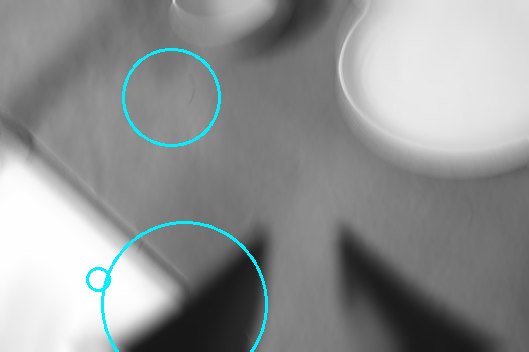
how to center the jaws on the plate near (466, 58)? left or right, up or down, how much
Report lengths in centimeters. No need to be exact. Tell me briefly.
Approximately 14 centimetres right and 1 centimetre up.
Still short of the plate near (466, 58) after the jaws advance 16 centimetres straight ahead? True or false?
True.
